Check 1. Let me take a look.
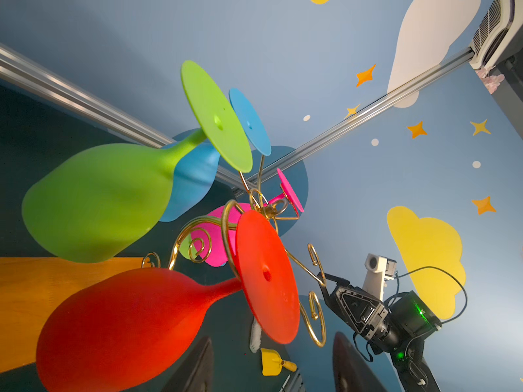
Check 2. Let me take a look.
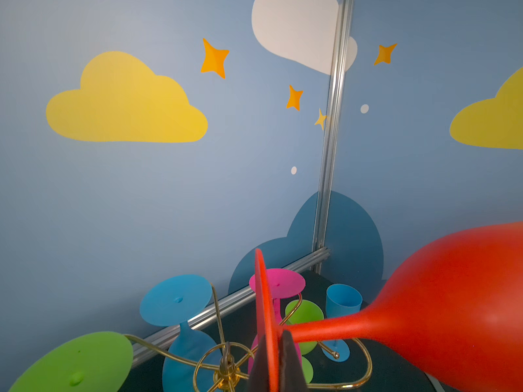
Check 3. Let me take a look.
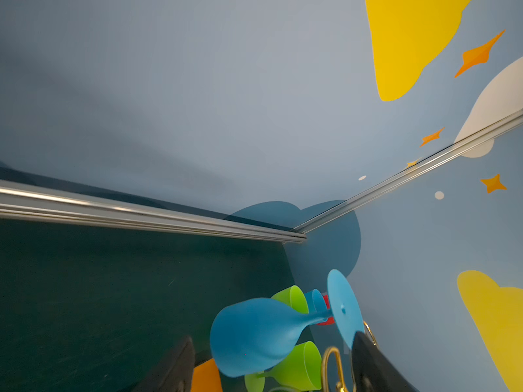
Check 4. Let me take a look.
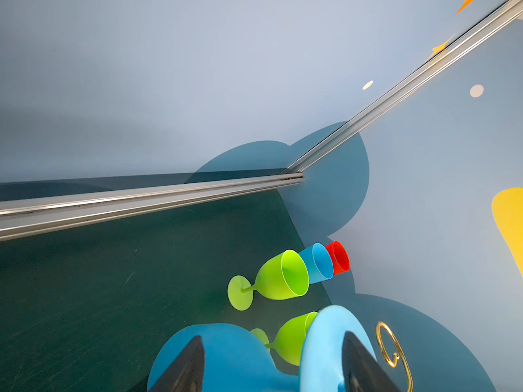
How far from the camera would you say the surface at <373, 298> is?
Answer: 70.9 cm.
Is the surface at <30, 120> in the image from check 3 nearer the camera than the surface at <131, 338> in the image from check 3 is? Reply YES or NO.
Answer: YES.
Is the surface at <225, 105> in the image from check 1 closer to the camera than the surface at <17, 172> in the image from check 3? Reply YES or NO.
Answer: YES.
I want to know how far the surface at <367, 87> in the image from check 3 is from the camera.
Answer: 34.3 cm.
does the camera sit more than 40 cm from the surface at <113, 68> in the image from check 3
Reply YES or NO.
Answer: NO.
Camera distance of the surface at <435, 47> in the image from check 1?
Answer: 65.7 cm.
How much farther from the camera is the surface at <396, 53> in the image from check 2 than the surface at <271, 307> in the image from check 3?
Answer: 36.0 cm.
